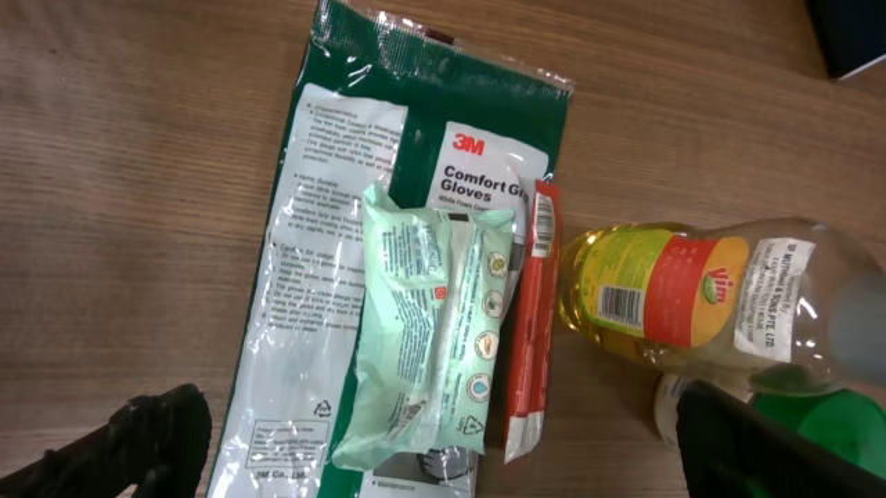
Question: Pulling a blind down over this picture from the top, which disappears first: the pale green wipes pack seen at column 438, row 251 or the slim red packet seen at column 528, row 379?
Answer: The pale green wipes pack

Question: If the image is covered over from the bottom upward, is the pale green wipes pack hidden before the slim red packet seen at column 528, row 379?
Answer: No

